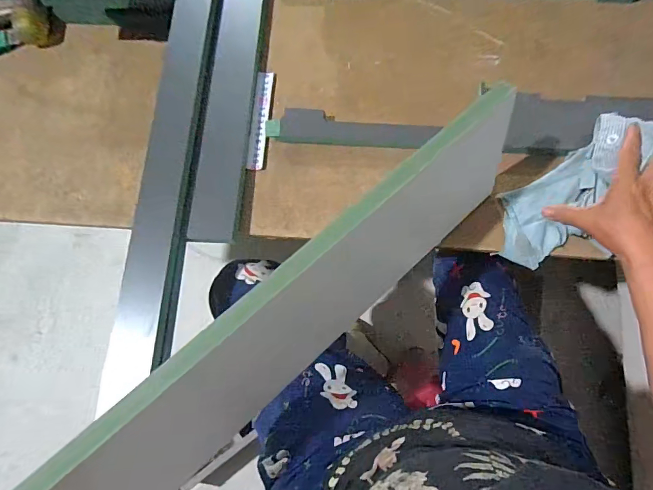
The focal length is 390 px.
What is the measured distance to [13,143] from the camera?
54.8 centimetres

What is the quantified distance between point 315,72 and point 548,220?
36.0 cm

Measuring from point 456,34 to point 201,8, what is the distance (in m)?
0.34

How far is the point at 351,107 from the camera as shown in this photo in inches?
20.54

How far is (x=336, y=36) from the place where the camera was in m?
0.55

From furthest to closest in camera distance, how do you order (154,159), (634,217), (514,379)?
(154,159) > (514,379) > (634,217)

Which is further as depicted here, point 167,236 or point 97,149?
point 97,149

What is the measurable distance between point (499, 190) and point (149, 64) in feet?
1.65

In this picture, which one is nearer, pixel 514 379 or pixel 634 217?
pixel 634 217

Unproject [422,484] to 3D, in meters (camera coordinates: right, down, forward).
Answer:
(0.076, 0.186, 0.287)

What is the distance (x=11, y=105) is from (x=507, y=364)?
2.347ft

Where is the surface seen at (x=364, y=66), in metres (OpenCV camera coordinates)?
(0.055, -0.238, 0.535)

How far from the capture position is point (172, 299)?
1.530 ft

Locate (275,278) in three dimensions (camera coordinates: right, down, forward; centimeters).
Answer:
(-3.6, 2.6, 29.6)

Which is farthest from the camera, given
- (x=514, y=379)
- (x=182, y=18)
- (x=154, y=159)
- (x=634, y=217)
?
(x=182, y=18)

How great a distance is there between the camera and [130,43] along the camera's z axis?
1.930ft

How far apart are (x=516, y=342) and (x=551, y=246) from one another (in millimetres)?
127

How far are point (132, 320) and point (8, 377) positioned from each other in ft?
2.80

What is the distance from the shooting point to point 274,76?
54.6 cm

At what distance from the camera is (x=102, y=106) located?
568 millimetres

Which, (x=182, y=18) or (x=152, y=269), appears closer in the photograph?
(x=152, y=269)

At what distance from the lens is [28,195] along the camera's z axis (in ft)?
1.75

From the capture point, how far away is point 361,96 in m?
0.52
